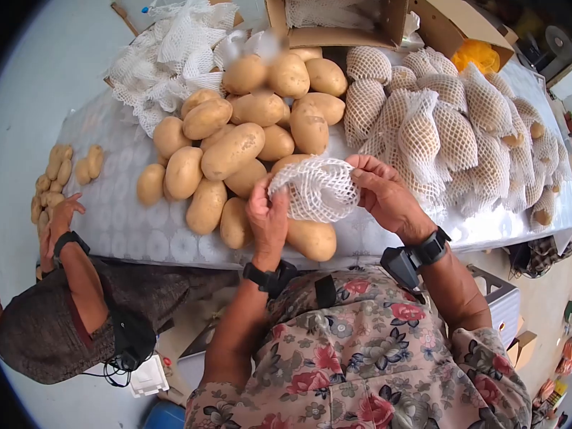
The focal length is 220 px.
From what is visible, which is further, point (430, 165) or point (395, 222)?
point (430, 165)

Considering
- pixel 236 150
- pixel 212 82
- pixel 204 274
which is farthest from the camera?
pixel 204 274

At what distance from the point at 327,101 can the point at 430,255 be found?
1.067 feet

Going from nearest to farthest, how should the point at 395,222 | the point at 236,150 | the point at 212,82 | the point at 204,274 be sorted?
1. the point at 395,222
2. the point at 236,150
3. the point at 212,82
4. the point at 204,274

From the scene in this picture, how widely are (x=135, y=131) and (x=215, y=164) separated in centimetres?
38.0

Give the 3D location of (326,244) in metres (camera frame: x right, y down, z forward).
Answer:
(0.062, 0.046, 0.328)

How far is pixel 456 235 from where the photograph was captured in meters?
0.35

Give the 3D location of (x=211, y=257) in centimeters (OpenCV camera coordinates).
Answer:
(-15.9, 8.9, 44.0)

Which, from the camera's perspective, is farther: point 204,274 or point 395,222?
point 204,274

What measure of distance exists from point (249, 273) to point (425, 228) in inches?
10.14

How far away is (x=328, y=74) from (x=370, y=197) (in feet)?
0.88

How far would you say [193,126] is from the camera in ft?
1.08

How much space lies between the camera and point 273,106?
332 mm

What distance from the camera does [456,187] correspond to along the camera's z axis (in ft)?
1.06

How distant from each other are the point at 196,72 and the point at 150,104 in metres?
0.16

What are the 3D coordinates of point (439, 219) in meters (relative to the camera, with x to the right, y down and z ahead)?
(0.308, 0.008, 0.366)

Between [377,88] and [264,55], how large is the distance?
226 millimetres

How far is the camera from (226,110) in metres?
0.33

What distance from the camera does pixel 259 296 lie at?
32.4 centimetres

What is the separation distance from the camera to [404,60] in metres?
0.37

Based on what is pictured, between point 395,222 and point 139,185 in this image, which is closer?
point 395,222

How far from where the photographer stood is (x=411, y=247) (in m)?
0.26

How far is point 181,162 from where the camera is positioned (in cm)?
34.3
